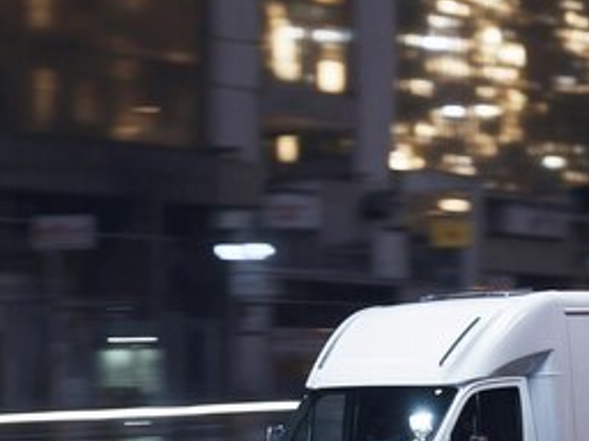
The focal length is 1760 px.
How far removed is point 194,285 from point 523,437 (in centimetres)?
3172

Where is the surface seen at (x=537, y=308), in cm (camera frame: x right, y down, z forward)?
(214, 78, 1559)

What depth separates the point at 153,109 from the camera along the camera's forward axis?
46764 mm

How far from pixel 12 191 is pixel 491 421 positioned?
28804mm

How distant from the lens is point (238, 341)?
4686cm

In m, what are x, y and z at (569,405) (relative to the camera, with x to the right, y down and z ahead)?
(2.42, 1.63, 15.57)

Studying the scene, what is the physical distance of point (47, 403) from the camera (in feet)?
136

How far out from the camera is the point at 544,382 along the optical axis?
1546 cm

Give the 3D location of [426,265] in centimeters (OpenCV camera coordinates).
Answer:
(423, 144, 5662)

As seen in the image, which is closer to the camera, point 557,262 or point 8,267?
point 8,267

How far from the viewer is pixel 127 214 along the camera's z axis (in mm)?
45327

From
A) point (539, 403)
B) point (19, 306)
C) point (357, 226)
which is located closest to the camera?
point (539, 403)

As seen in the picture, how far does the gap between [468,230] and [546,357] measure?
2557 centimetres

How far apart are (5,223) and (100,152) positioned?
3.60 meters

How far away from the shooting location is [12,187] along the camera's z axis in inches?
1663

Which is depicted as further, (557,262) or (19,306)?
(557,262)

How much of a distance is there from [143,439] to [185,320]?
1059 centimetres

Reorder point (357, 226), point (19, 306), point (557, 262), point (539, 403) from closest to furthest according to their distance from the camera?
point (539, 403) → point (19, 306) → point (357, 226) → point (557, 262)

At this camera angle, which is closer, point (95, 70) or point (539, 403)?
point (539, 403)

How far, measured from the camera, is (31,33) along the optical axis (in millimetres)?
44013

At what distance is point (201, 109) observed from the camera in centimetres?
4812

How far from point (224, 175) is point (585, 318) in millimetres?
31692

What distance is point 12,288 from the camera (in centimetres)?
4155
